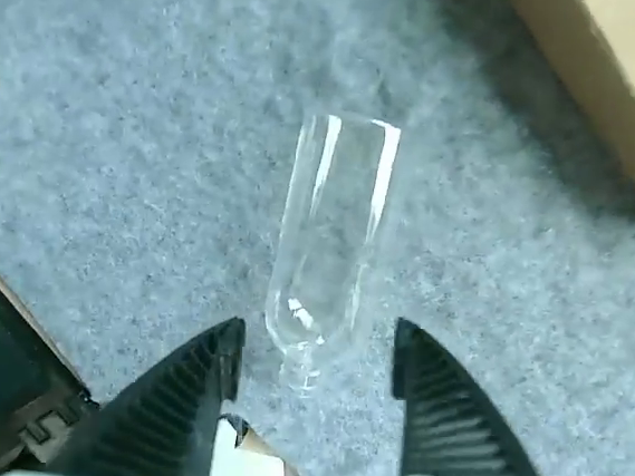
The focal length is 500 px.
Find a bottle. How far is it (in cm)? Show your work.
Pixel: (346, 153)
Endpoints: (306, 394), (348, 114)
Apparent span = √((348 - 306)² + (394 - 114)²) = 283 px
Actual span ≈ 12.3 cm
Depth = focal length × actual span / apparent span = 500 × 12.3 / 283 = 21.7 cm
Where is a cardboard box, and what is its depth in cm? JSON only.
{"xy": [579, 21], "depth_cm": 15.4}
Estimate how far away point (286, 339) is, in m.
0.220
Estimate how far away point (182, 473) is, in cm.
8.5
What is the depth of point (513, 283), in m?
0.215
